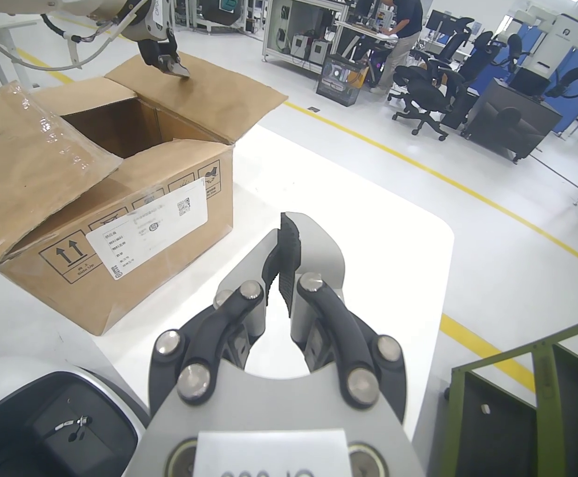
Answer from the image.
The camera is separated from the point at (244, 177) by 49.4 centimeters.
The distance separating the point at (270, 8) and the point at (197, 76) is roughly 375.4 centimeters.
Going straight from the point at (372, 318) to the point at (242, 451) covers 33.6 centimeters.
